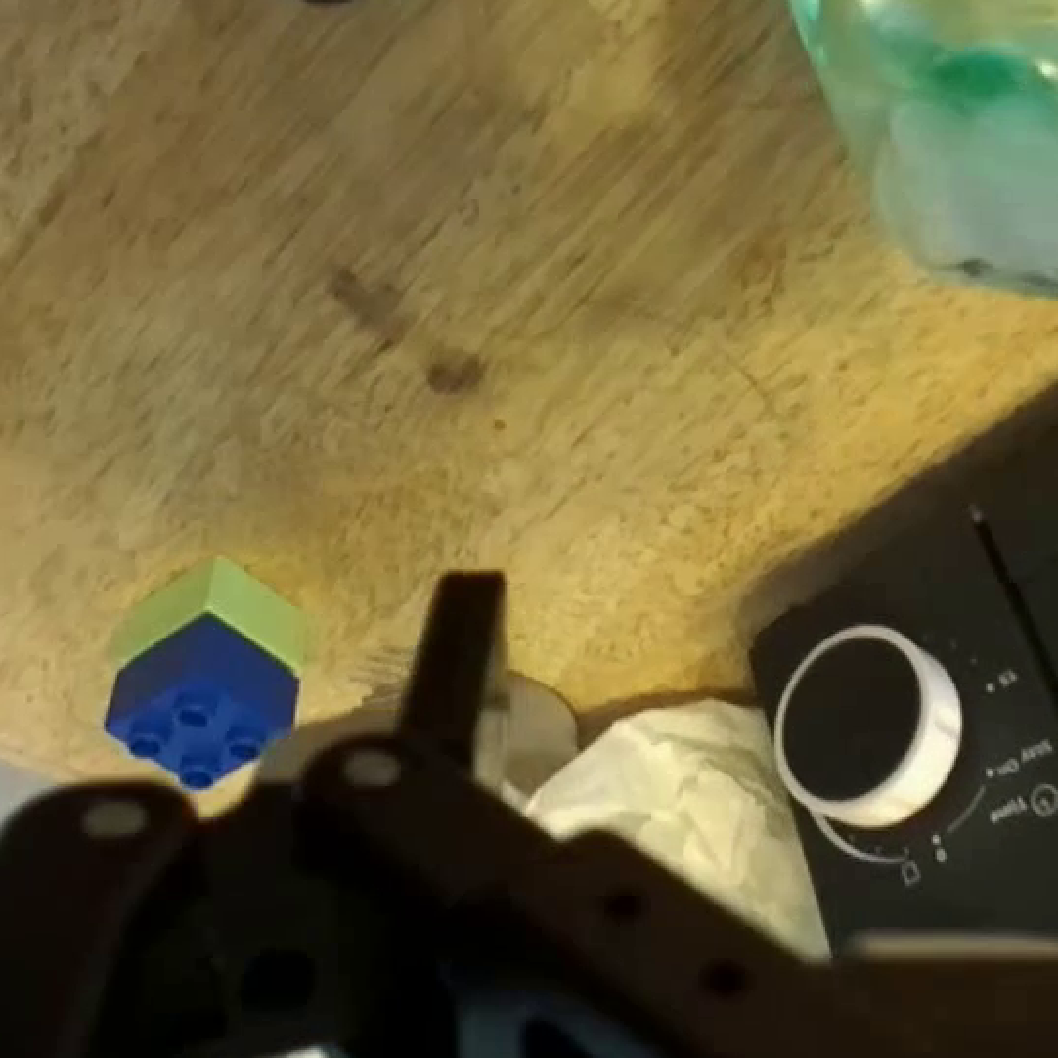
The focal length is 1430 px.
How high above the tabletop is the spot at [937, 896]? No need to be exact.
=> Its height is 11 centimetres.
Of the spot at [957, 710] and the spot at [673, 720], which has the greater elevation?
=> The spot at [957, 710] is higher.
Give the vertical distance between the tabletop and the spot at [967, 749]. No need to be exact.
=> Its height is 8 centimetres.
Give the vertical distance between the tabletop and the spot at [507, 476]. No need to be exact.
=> Its height is 0 centimetres.
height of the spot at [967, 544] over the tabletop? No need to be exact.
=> It's 3 centimetres up.
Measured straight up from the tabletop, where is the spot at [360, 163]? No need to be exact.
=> It's 0 centimetres up.
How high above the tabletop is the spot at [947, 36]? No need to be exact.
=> It's 9 centimetres up.
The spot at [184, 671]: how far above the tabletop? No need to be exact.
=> Its height is 4 centimetres.
